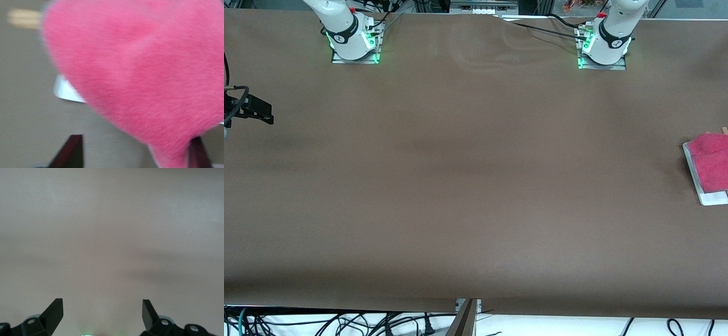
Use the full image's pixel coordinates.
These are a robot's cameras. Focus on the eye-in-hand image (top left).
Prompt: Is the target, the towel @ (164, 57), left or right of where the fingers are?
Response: Right, as far as I can tell.

